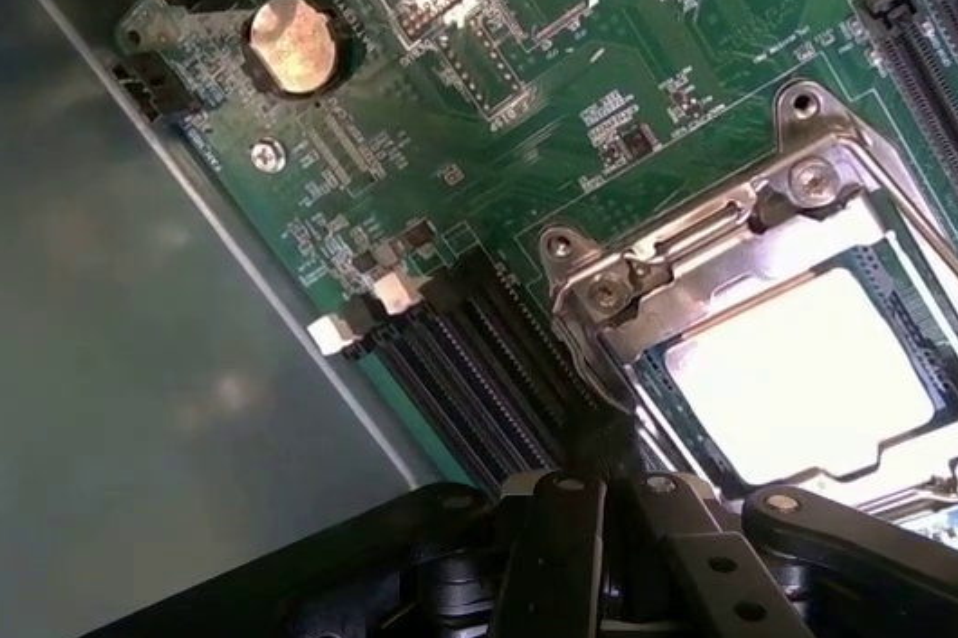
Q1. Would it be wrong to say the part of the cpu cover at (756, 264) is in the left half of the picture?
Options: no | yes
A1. yes

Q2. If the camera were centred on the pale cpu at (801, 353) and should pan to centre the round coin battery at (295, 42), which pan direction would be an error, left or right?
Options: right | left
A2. right

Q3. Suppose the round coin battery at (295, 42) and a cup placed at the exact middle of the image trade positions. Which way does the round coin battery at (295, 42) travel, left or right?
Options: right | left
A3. right

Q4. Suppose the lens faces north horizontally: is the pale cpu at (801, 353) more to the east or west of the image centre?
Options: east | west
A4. east

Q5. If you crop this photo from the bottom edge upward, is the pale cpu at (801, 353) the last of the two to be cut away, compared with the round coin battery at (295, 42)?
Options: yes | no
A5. no

